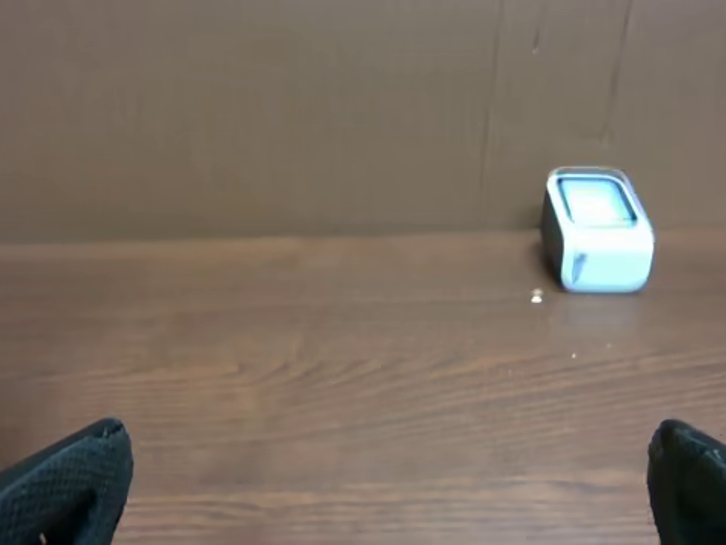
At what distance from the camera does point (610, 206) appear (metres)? About 0.499 metres from the camera.
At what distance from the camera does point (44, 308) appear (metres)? About 0.490 metres from the camera.
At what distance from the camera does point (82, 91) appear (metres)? About 0.571 metres from the camera.
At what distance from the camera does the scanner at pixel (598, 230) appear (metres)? About 0.473 metres from the camera.
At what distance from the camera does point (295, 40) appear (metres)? About 0.538 metres from the camera.
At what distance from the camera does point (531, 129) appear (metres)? About 0.577 metres from the camera.
